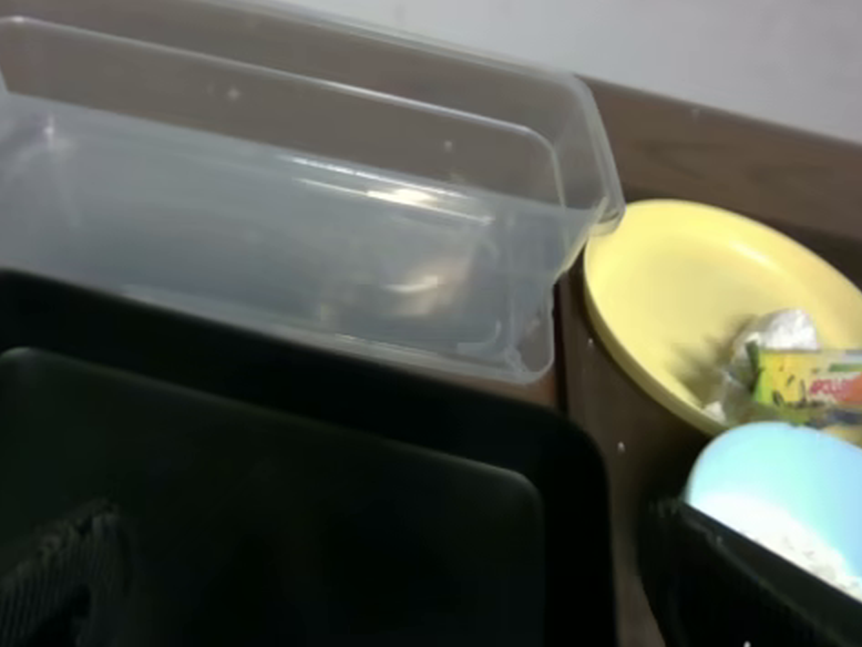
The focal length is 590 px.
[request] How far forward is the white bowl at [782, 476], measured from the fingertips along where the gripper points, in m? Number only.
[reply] 0.123
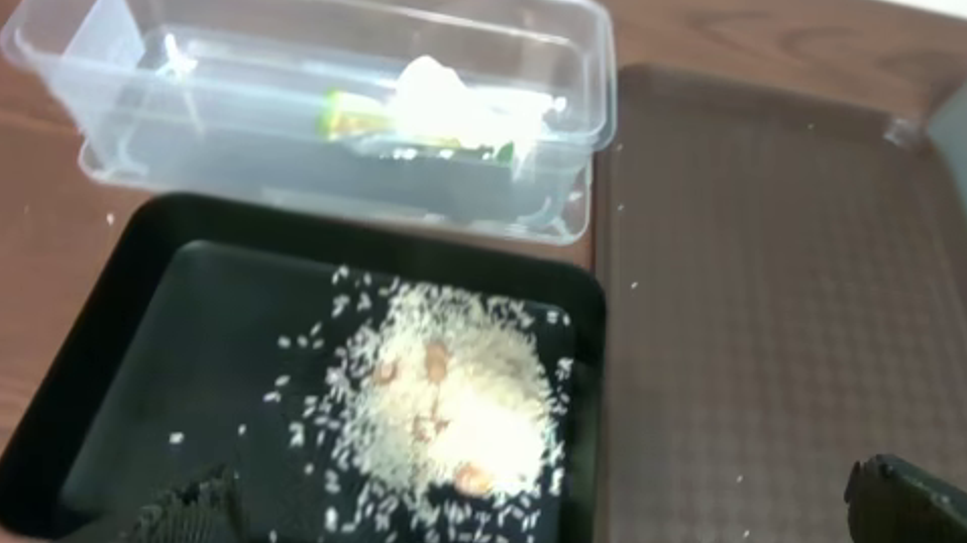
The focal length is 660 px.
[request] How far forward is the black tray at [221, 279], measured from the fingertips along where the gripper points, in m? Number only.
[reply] 0.272
